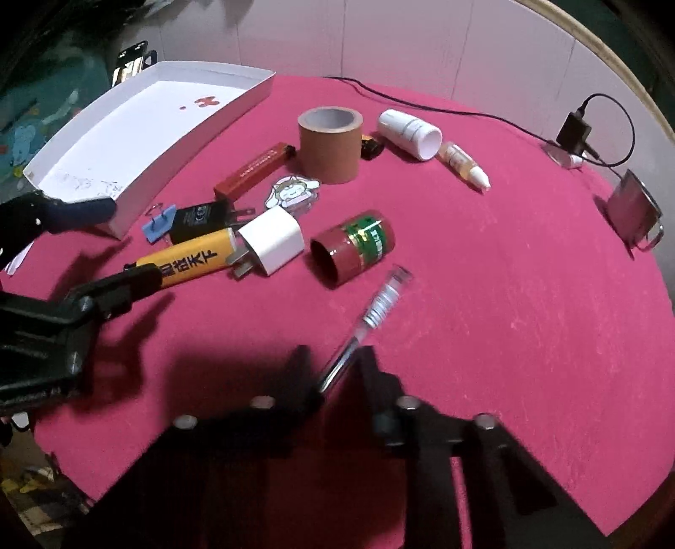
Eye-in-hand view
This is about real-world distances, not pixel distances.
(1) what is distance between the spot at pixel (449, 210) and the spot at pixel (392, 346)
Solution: Straight line: 12.1 cm.
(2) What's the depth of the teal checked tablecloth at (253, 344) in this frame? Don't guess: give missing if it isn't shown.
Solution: missing
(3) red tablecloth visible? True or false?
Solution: true
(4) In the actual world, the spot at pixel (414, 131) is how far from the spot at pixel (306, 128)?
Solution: That's roughly 9.9 cm.
